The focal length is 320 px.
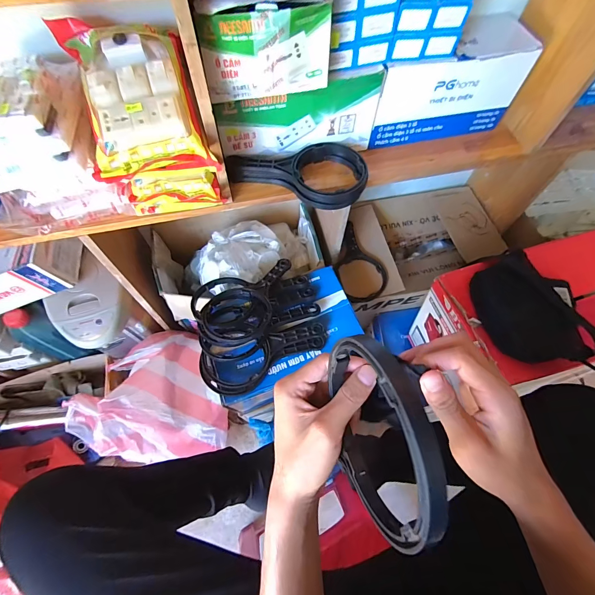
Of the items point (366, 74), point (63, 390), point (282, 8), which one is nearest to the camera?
point (282, 8)

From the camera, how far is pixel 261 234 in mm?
775

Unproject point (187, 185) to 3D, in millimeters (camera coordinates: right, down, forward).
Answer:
(-169, -173, 493)

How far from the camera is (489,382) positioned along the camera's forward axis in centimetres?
24.0

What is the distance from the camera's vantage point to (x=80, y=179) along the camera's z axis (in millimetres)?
473

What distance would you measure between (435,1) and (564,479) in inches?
28.53

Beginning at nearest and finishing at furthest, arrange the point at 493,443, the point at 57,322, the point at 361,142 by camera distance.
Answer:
1. the point at 493,443
2. the point at 361,142
3. the point at 57,322

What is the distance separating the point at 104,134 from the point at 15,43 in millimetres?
289

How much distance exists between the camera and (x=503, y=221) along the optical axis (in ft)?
2.891

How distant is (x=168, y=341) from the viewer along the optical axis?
2.807 feet

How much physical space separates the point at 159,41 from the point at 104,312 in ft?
1.811

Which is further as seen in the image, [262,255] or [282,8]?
[262,255]

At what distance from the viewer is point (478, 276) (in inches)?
23.44

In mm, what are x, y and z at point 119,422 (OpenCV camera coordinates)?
(-379, 266, 681)

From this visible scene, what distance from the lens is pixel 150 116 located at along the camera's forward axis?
0.414 meters

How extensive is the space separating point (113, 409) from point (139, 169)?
49.7 cm

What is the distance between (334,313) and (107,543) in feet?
1.653

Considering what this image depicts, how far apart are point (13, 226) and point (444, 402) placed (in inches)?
24.75

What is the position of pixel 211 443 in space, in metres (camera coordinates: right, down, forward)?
(-0.218, 0.371, 0.813)

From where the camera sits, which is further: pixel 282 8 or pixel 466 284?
pixel 466 284

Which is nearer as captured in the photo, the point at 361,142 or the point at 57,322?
the point at 361,142

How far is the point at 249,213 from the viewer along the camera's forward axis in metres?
0.868

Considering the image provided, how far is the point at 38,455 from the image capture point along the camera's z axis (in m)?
0.900
